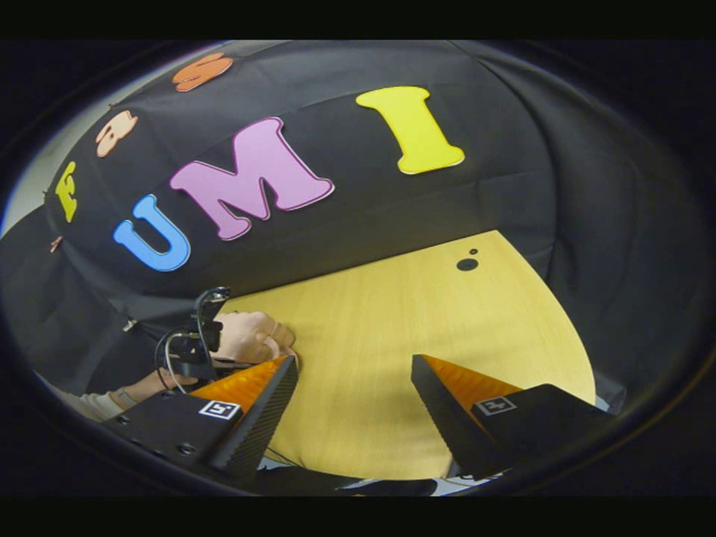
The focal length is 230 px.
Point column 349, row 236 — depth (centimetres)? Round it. 60cm
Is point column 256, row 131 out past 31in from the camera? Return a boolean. false
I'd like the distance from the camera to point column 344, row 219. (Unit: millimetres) 556mm
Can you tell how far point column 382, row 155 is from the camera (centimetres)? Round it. 42cm
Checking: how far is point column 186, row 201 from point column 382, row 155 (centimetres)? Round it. 52cm
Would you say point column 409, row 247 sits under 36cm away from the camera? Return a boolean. false
